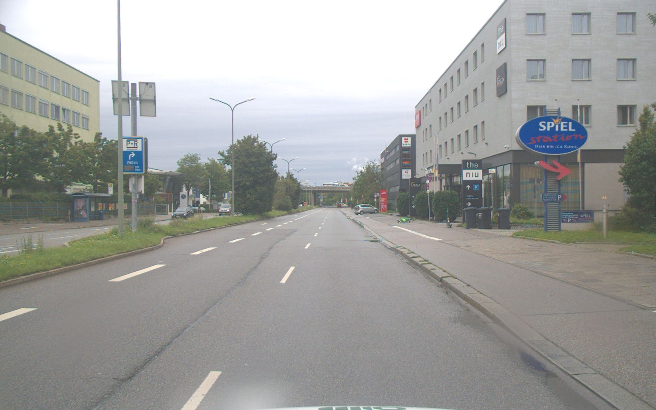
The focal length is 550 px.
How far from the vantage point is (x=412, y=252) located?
1672 cm

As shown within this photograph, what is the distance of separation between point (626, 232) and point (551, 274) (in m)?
10.5

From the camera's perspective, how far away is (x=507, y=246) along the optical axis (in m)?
17.0

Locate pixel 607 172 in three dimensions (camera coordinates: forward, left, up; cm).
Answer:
(3900, -1939, 200)

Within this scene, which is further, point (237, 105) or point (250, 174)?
point (250, 174)

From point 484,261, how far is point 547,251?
258 cm

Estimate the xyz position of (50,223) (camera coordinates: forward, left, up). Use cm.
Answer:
(4672, 2393, -176)

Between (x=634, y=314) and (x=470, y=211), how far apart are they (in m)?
22.1

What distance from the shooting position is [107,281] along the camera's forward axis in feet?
36.3

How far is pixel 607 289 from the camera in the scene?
881cm

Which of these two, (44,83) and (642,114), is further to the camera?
(44,83)

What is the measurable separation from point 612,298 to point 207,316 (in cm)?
590

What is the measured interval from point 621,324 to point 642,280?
3271 millimetres

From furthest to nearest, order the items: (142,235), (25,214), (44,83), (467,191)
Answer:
1. (44,83)
2. (25,214)
3. (467,191)
4. (142,235)

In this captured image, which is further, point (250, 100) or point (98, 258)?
point (250, 100)

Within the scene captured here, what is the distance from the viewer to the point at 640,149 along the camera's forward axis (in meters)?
21.6

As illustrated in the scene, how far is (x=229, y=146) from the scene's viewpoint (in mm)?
58078

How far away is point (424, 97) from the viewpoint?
75.8m

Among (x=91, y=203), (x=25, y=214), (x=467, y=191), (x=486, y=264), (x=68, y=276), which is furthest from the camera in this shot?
(x=91, y=203)

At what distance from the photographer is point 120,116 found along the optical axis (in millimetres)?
19221

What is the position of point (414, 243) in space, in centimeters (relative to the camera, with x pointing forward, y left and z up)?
(2099, -309, -152)

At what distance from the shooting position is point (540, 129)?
21.2 meters

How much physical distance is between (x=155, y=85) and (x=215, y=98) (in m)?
25.4
